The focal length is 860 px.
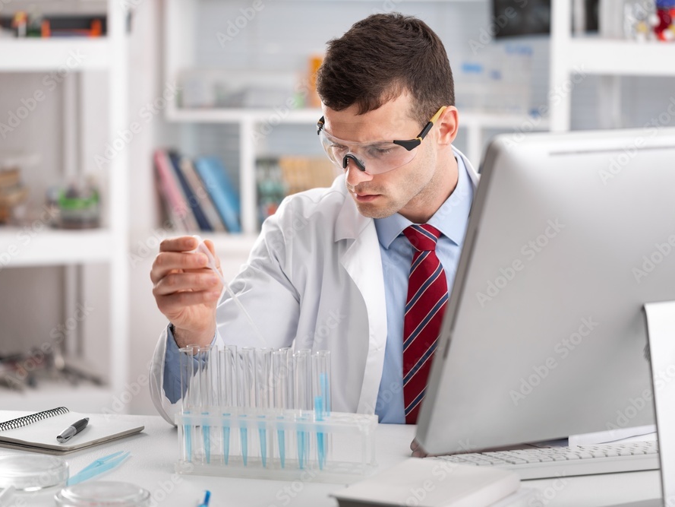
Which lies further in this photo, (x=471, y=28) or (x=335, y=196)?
(x=471, y=28)

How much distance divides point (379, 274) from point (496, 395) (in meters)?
0.73

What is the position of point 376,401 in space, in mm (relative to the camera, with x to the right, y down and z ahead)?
(76, 286, 1670)

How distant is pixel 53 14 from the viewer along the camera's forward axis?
2.92 meters

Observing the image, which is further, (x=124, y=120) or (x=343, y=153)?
(x=124, y=120)

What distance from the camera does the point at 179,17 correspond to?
3.54 meters

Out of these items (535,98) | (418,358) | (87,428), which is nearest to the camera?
(87,428)

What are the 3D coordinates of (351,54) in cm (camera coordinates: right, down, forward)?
(3, -38, 164)

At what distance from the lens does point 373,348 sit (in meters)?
1.66

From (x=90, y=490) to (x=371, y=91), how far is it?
87cm

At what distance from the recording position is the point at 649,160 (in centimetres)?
98

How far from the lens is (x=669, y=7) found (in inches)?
112

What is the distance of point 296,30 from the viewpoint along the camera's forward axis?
3588 millimetres

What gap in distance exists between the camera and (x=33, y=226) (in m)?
2.97

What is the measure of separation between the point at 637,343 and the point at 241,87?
263cm

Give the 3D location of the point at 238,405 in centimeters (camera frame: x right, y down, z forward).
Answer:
(-14, 22, 124)

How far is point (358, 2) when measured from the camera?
353 centimetres

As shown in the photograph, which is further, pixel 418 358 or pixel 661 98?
pixel 661 98

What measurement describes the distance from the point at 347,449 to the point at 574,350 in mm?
365

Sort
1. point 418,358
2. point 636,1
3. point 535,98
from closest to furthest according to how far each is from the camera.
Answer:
1. point 418,358
2. point 636,1
3. point 535,98

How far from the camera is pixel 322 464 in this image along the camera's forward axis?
1216 mm

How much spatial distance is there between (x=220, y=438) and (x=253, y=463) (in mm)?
59

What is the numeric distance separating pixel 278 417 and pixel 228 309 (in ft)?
1.69
